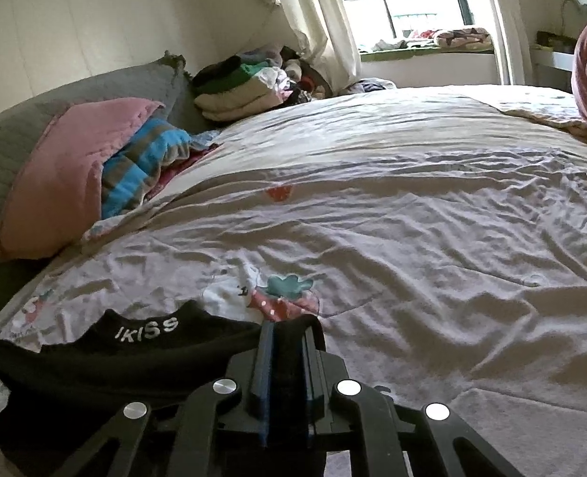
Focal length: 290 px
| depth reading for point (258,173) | 568 mm. |
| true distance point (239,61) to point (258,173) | 1253 mm. |
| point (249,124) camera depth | 1338 mm. |
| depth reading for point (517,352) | 153 mm. |
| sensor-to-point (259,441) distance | 58 mm. |
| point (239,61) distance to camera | 1415 mm. |
